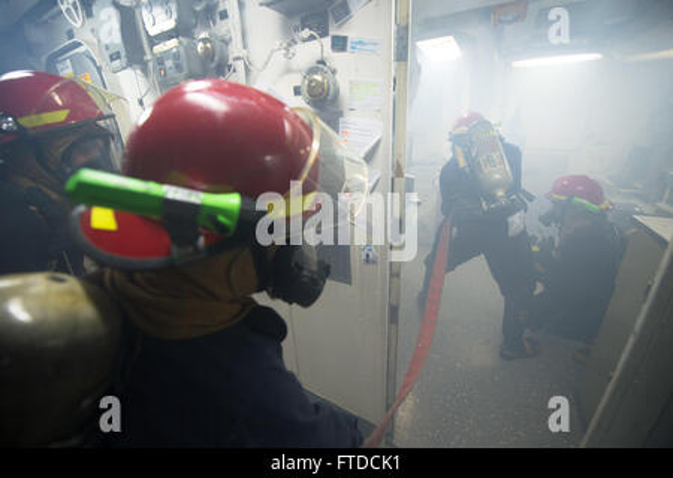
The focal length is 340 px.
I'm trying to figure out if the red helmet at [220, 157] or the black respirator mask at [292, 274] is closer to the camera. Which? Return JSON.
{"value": "red helmet"}
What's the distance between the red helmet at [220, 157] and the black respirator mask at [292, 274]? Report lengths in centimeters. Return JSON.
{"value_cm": 18}
